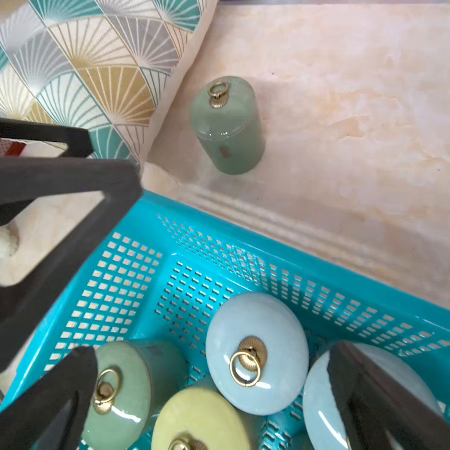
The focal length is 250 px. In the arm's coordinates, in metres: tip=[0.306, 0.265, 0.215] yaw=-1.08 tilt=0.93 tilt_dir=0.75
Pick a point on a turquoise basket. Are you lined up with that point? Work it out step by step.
Turquoise basket: pixel (176, 260)
Going straight down, the gripper lands at: (255, 355)
Gap right in the picture ≈ -0.116 m
Gap up in the picture ≈ 0.103 m
Picture right, in the arm's axes = (cos(yaw), sin(yaw)) = (cos(-1.08), sin(-1.08)) = (0.471, -0.882)
Picture up, in the arm's axes = (-sin(yaw), cos(yaw)) = (0.882, 0.471)
Move = gap right * picture right + gap up * picture up = -0.116 * (0.471, -0.882) + 0.103 * (0.882, 0.471) = (0.036, 0.151) m
Target = tip + move = (0.306, 0.265) + (0.036, 0.151) = (0.342, 0.416) m
Length of the move = sqrt(0.036^2 + 0.151^2) = 0.155 m
Lined up (within 0.02 m)? 0.155 >= 0.02, so no
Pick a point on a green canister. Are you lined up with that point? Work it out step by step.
Green canister: pixel (223, 111)
Going straight down, the gripper lands at: (255, 355)
Gap right in the picture ≈ -0.020 m
Gap up in the picture ≈ 0.226 m
Picture right, in the arm's axes = (cos(yaw), sin(yaw)) = (cos(-1.08), sin(-1.08)) = (0.471, -0.882)
Picture up, in the arm's axes = (-sin(yaw), cos(yaw)) = (0.882, 0.471)
Move = gap right * picture right + gap up * picture up = -0.020 * (0.471, -0.882) + 0.226 * (0.882, 0.471) = (0.190, 0.124) m
Target = tip + move = (0.306, 0.265) + (0.190, 0.124) = (0.496, 0.389) m
Length of the move = sqrt(0.190^2 + 0.124^2) = 0.227 m
Lined up (within 0.02 m)? 0.227 >= 0.02, so no
